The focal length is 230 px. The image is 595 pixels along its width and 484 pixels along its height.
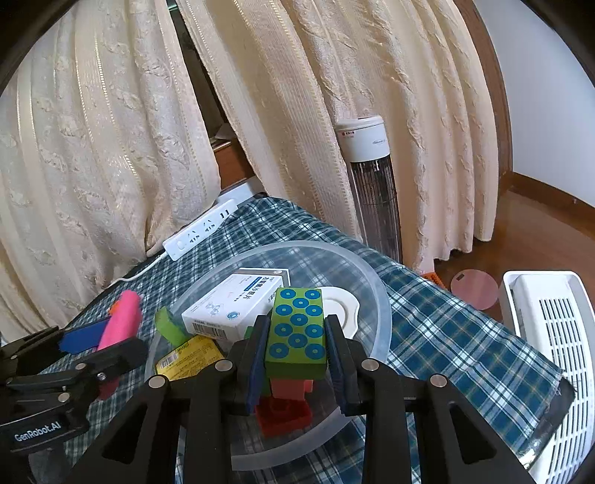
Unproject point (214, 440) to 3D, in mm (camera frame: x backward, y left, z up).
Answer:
(-44, 23, -47)

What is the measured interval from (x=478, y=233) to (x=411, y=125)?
84.1 centimetres

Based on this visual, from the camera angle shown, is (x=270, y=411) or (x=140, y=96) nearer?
(x=270, y=411)

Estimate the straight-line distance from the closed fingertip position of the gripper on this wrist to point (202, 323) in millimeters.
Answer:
89

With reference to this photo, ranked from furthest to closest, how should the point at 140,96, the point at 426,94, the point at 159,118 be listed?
the point at 426,94, the point at 140,96, the point at 159,118

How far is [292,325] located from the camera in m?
0.116

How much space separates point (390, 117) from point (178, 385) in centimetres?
78.3

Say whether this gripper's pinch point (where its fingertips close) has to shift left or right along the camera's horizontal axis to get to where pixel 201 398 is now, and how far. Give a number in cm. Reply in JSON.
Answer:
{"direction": "left", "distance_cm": 3.2}

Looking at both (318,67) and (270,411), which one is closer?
(270,411)

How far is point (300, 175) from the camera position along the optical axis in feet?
1.712

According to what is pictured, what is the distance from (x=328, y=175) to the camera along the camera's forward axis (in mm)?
474

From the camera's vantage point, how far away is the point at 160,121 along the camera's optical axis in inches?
11.91

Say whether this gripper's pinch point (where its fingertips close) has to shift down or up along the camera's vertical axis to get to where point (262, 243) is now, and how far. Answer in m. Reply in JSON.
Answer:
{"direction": "up", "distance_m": 0.065}

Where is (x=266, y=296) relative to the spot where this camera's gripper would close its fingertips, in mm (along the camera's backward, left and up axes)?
(-63, 29, 7)

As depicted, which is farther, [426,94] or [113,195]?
[426,94]

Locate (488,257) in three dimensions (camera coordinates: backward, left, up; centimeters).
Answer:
(-96.3, -106.3, 2.8)

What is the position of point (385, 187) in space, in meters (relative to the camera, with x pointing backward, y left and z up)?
(-0.545, -0.225, 0.196)

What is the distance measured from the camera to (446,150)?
2.287ft

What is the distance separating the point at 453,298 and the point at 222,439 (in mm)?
191

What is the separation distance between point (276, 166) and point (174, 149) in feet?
0.869

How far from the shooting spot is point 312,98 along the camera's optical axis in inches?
14.32

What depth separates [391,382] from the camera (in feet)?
0.218

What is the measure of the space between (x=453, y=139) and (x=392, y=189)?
1.676 ft

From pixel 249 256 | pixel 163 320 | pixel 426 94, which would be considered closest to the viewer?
pixel 163 320

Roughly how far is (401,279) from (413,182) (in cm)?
61.4

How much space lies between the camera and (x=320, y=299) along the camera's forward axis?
133mm

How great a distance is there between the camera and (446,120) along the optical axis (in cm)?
62.5
